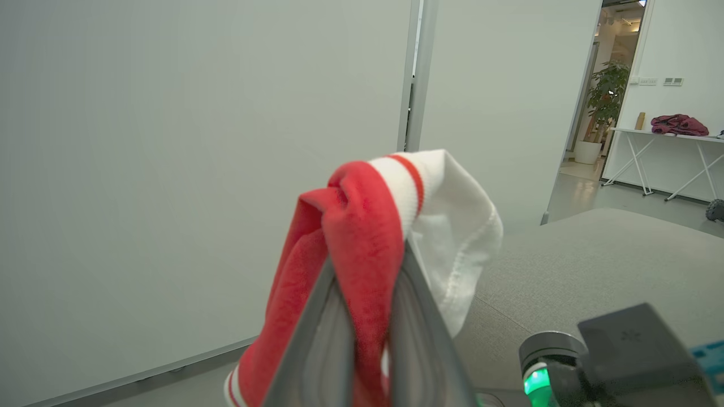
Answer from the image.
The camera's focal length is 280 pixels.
What's the 3D distance the spot at pixel (390,276) to the spot at pixel (591,267)?
a. 34 cm
b. 328 cm
c. 155 cm
d. 73 cm
d.
From this vantage point, how far off is the spot at pixel (591,267)?
a. 59 cm
b. 38 cm
c. 24 cm
d. 93 cm
a.
what is distance of the spot at pixel (653,183) to the camera
a. 601 cm
b. 219 cm
c. 429 cm
d. 306 cm
d.
What is the distance between the spot at pixel (653,183) and the spot at pixel (169,164), measured point to point?
a. 451 cm
b. 646 cm
a.
The spot at pixel (390,276) or the spot at pixel (169,164): which one is nearer the camera?
a. the spot at pixel (169,164)
b. the spot at pixel (390,276)
b.
Compare the depth of the spot at pixel (626,146) and the spot at pixel (335,65); which is closer to the camera?
a. the spot at pixel (626,146)
b. the spot at pixel (335,65)
b.
